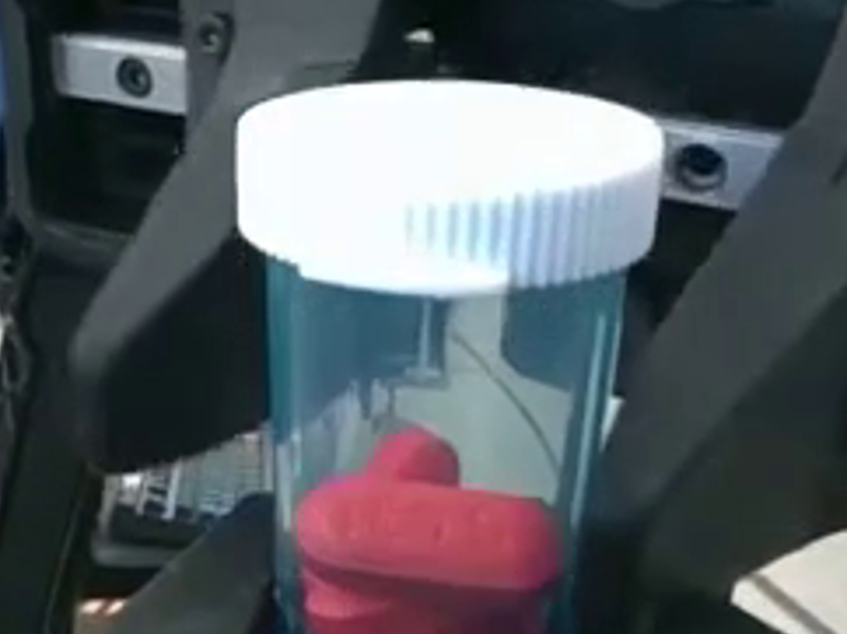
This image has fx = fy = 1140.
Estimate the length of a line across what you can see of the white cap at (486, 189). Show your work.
Physical size ≈ 2.5 cm
Edges: (239, 189), (659, 189)
Size in pixels = 659 - 239 = 420 px
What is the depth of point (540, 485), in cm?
7.1
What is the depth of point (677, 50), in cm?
13.9
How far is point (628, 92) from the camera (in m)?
0.14
